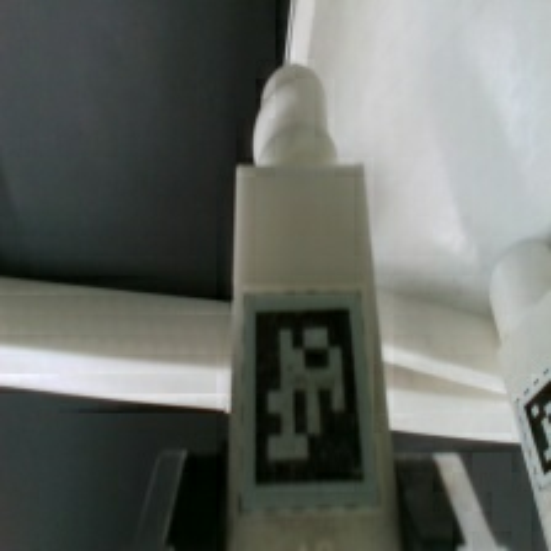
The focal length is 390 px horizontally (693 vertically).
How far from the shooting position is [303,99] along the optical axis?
0.322ft

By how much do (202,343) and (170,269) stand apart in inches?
1.23

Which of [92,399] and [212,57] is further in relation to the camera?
[92,399]

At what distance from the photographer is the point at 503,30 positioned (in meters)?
0.163

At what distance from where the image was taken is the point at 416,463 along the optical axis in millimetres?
76

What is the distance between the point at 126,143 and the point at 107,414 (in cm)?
13.5

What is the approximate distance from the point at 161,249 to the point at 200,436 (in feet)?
0.330

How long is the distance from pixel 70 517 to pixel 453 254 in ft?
1.075

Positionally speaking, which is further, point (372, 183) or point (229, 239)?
point (229, 239)

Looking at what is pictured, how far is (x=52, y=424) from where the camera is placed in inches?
11.23

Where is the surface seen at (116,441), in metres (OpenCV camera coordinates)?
(-0.121, 0.072, 0.291)

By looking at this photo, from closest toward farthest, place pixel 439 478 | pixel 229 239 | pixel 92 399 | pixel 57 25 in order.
pixel 439 478 < pixel 57 25 < pixel 229 239 < pixel 92 399

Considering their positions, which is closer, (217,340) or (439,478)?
(439,478)

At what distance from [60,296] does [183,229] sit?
0.255 ft

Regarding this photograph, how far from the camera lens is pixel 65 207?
0.689 feet

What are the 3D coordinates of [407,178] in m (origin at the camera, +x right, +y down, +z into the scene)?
(0.063, -0.026, 0.191)

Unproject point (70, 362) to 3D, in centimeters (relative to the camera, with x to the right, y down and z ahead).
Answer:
(-11.3, 2.8, 21.1)

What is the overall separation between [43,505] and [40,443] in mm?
56

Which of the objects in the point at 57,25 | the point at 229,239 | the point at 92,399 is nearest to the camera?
the point at 57,25

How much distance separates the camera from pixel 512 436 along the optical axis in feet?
0.725

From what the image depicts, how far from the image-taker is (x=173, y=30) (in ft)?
0.562

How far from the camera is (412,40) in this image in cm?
16.6

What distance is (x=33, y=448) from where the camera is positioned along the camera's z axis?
0.979 feet
